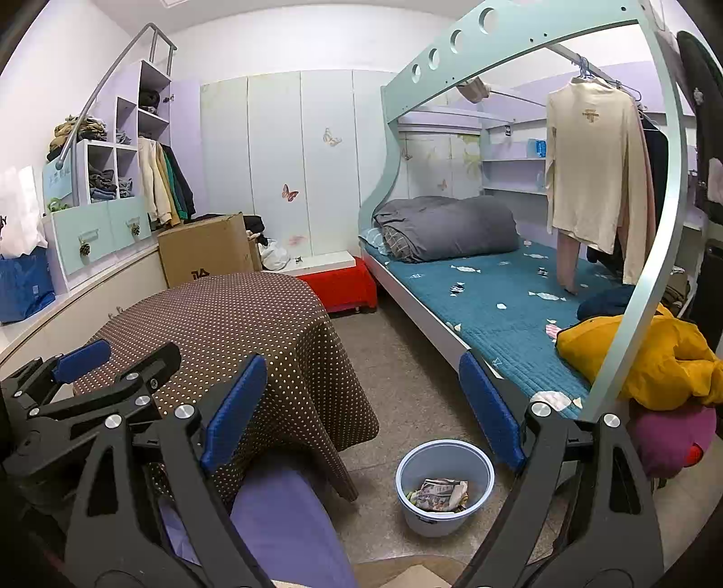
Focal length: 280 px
Q1. Which is nearer to the camera, would you say: the bed at pixel (493, 290) or pixel (355, 296)?
A1. The bed at pixel (493, 290).

Q2. I wonder if pixel (383, 111) is further away from the camera than pixel (183, 155). Answer yes or no.
A2. Yes.

Q3. Next: pixel (212, 119) or pixel (228, 443), which is closer to the camera?
A3. Pixel (228, 443).

Q4. From where this photo was taken, how far away is pixel (392, 171)? Round it.
A4. Roughly 2.0 m.

Q5. Estimate how far from the lens pixel (488, 196) is. Round it.
A5. Roughly 1.7 m.

